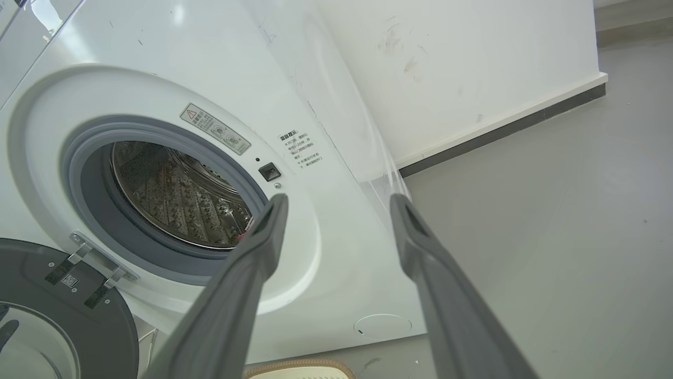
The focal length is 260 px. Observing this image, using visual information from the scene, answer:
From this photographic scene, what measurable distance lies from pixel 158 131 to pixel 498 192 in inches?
31.51

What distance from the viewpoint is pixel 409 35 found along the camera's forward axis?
74.1 centimetres

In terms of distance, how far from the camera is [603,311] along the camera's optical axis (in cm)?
42.2

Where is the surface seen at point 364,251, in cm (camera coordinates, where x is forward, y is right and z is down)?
(39.2, 4.6, 9.9)

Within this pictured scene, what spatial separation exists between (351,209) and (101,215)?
0.441 m

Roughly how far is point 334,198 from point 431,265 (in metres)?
0.260

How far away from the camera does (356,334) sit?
0.544m

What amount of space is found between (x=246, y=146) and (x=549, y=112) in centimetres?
95.7

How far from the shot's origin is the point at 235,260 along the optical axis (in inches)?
3.11

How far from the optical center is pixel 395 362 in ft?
1.773

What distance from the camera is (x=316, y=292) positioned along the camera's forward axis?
1.511ft

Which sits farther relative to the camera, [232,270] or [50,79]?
[50,79]

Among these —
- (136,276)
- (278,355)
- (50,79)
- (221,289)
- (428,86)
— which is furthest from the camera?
(428,86)

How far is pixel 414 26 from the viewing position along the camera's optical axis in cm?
72.6

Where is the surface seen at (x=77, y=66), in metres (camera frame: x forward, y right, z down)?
(0.264, -0.274, -0.128)

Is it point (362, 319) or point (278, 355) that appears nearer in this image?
point (362, 319)

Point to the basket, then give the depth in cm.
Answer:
(299,364), 48.2 cm

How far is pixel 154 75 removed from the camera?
26.2 centimetres
